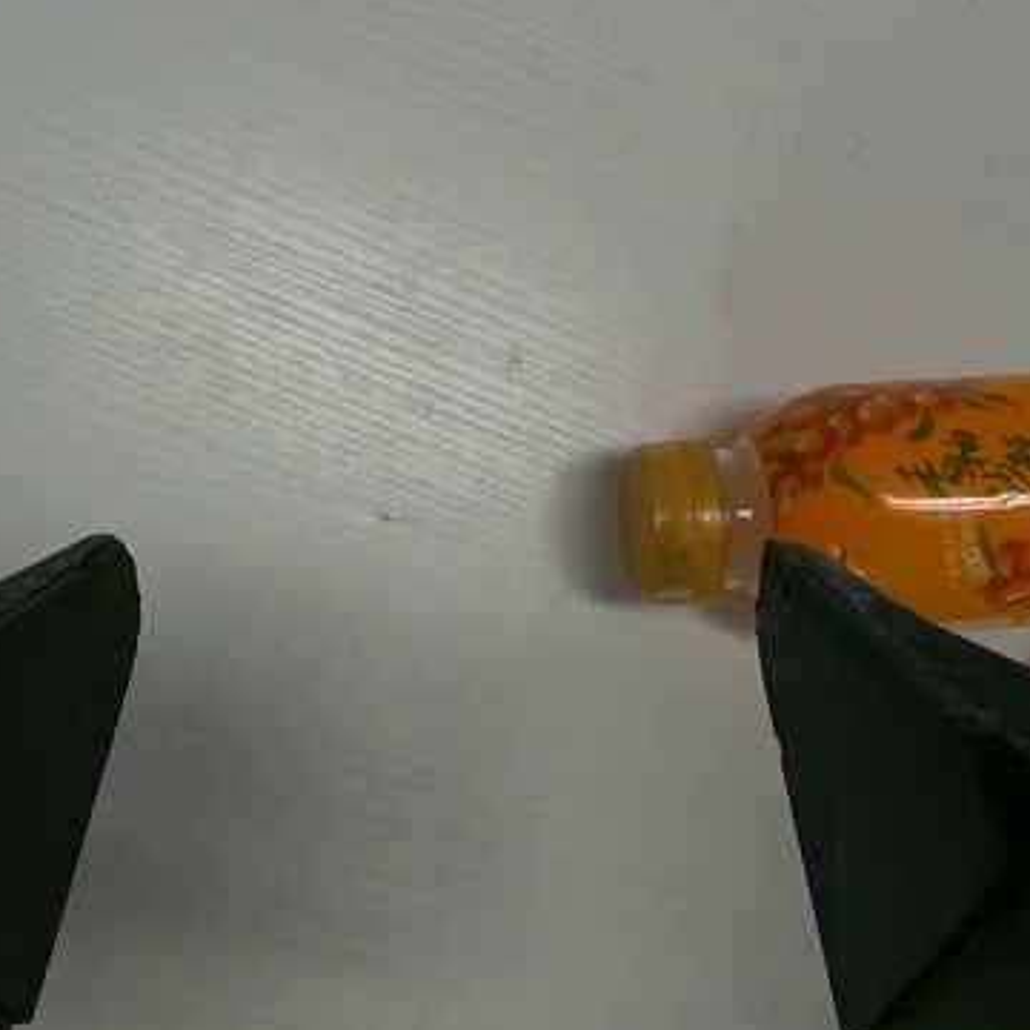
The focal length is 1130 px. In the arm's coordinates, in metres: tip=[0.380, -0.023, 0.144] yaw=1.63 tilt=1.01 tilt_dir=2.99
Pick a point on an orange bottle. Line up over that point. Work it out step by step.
Orange bottle: at (991, 499)
Where the gripper would land: (292, 552)
Offset right in the picture ≈ 0.146 m
Offset up in the picture ≈ 0.013 m
Picture right, in the arm's axes = (cos(yaw), sin(yaw)) = (cos(1.63), sin(1.63)) = (-0.059, 0.998)
Picture up, in the arm's axes = (-sin(yaw), cos(yaw)) = (-0.998, -0.059)
Move = offset right × picture right + offset up × picture up = 0.146 × (-0.059, 0.998) + 0.013 × (-0.998, -0.059) = (-0.022, 0.145) m
Goal = tip + move = (0.380, -0.023) + (-0.022, 0.145) = (0.358, 0.122) m
Distance to move = √((-0.022)² + 0.145²) = 0.147 m
Lined up already (within 0.02 m)? 0.147 ≥ 0.02, so no
